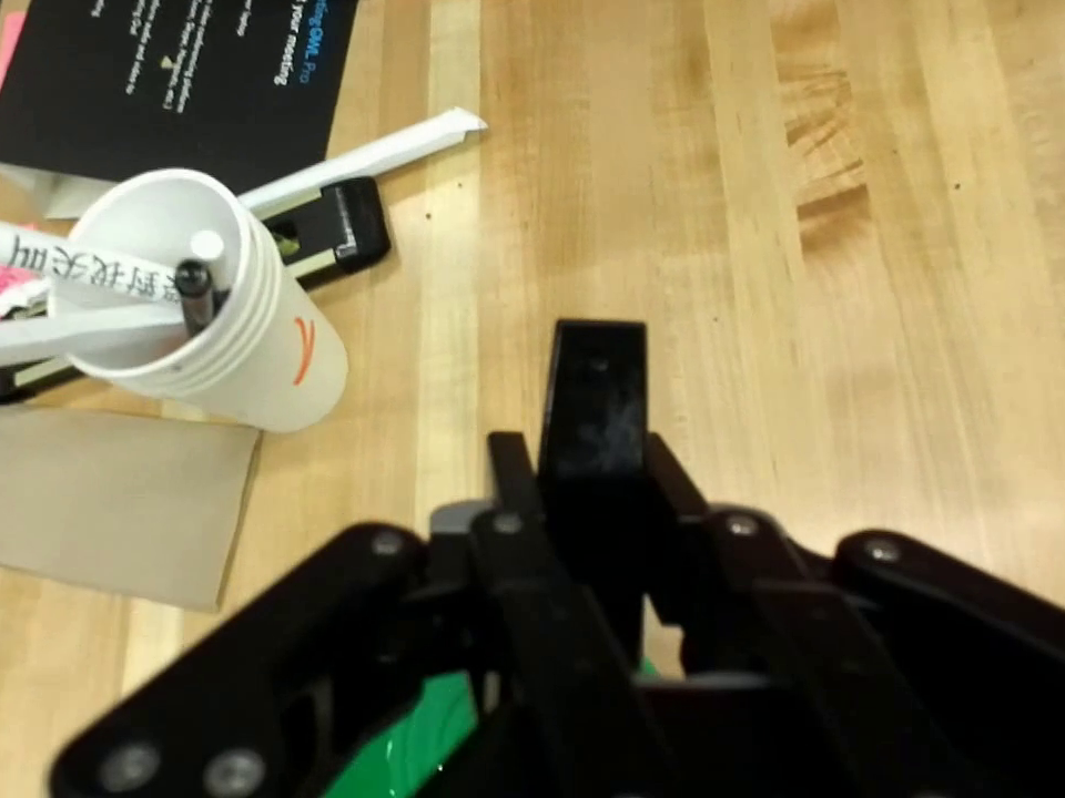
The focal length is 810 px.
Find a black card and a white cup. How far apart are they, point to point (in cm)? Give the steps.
Black card: pixel (153, 84), depth ≈ 42.8 cm
White cup: pixel (257, 369), depth ≈ 29.8 cm
Offset across the image ≈ 17.5 cm
Depth offset = 42.8 − 29.8 = 13.0 cm
Distance = √(offset across the image² + depth offset²) = √(17.5² + 13.0²) = 21.8 cm
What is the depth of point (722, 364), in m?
0.322
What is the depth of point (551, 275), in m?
0.358
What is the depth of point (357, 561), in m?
0.114
